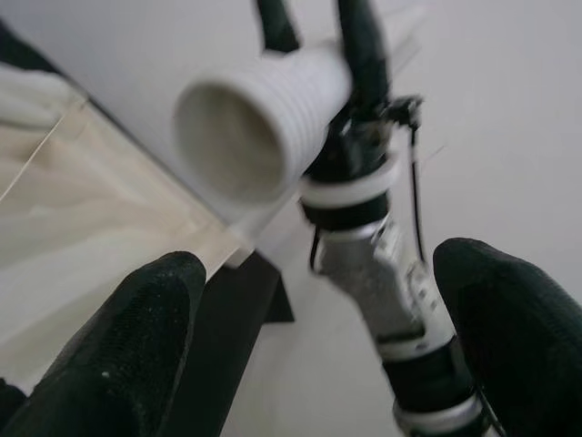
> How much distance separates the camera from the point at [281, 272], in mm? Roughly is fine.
Around 735 millimeters.
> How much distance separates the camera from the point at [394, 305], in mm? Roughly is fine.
Roughly 234 millimeters from the viewpoint.
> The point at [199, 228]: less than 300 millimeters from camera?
No.
